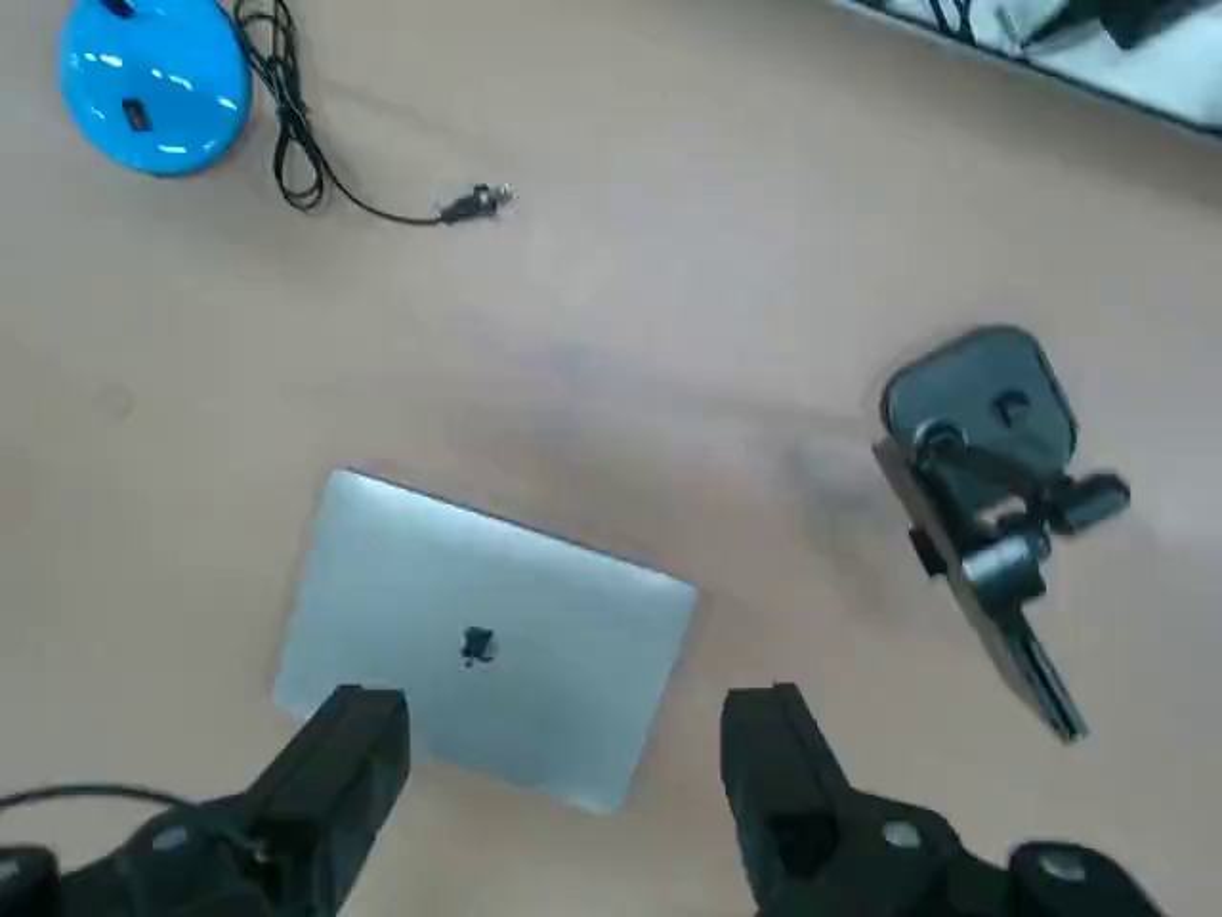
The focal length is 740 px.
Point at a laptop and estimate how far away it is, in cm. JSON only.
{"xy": [527, 644], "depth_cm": 59.4}
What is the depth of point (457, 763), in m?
0.617
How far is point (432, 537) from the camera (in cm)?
58.3
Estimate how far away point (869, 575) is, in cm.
58.5
